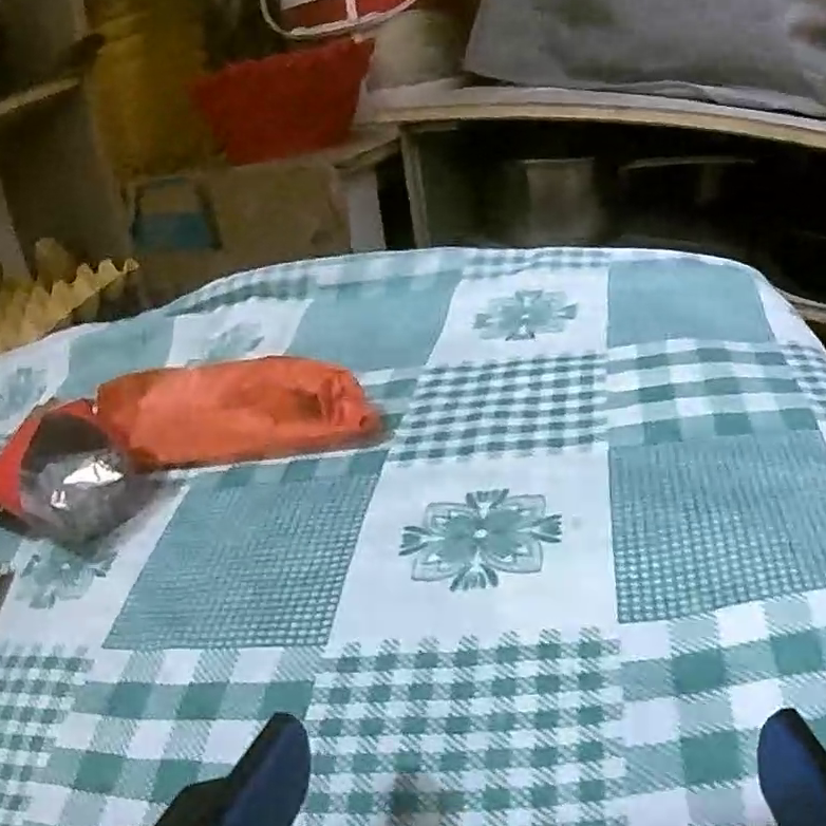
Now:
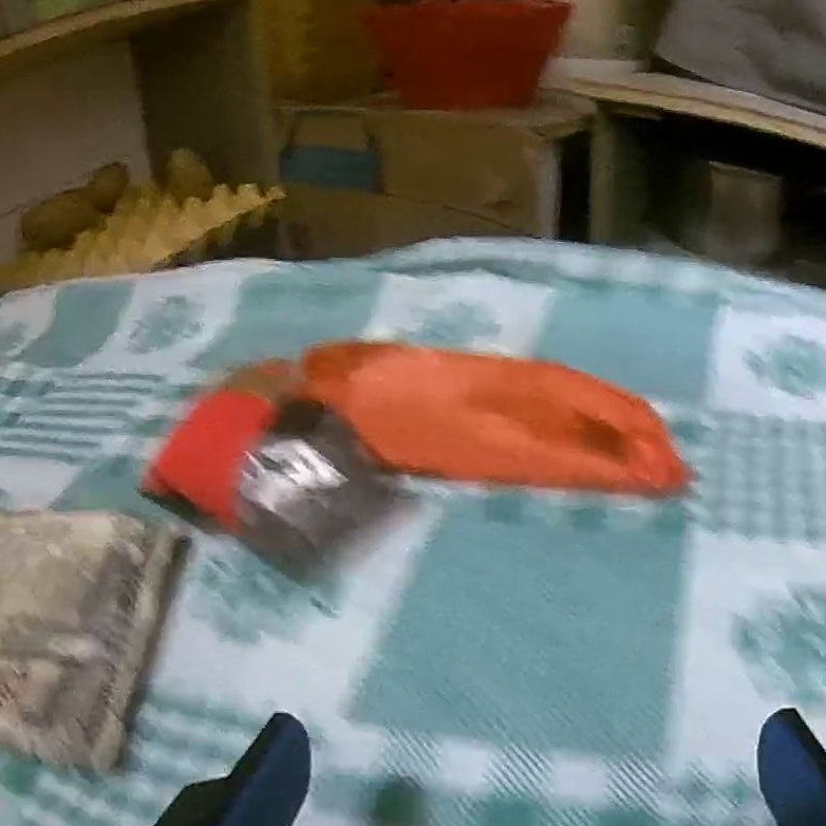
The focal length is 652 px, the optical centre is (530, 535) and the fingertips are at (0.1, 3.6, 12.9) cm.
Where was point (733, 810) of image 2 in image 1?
[378, 677]
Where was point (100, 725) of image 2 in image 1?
out of view
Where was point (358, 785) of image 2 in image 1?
[109, 692]
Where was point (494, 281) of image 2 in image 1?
[261, 302]
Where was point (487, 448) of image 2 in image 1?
[234, 435]
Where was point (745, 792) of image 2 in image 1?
[391, 662]
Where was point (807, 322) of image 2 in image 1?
[539, 275]
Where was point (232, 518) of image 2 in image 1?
[45, 523]
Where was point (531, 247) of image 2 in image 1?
[290, 267]
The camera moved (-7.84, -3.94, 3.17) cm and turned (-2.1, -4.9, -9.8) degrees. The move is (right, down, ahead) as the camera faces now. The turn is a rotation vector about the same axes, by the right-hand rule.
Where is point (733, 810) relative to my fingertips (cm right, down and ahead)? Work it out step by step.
Same point in image 1: (378, 677)
Lens distortion: too large to triangulate
Estimated depth ≈ 13.8 cm
Right of the camera ≈ 4.8 cm
Down from the camera ≈ 6.5 cm
Offset = (right, down, depth) - fingertips = (4.8, 6.5, 13.8) - (0.1, 3.6, 12.9) = (4.7, 2.9, 0.9) cm
If I closed now, would that point be between the fingertips? no
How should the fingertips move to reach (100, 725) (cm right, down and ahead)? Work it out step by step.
Same point in image 1: out of view, so can't triangulate
Estimated depth ≈ 14.3 cm
Right of the camera ≈ -11.7 cm
Down from the camera ≈ 5.1 cm
Offset = (right, down, depth) - fingertips = (-11.7, 5.1, 14.3) - (0.1, 3.6, 12.9) = (-11.8, 1.5, 1.4) cm
If I closed now, would that point be between the fingertips? no
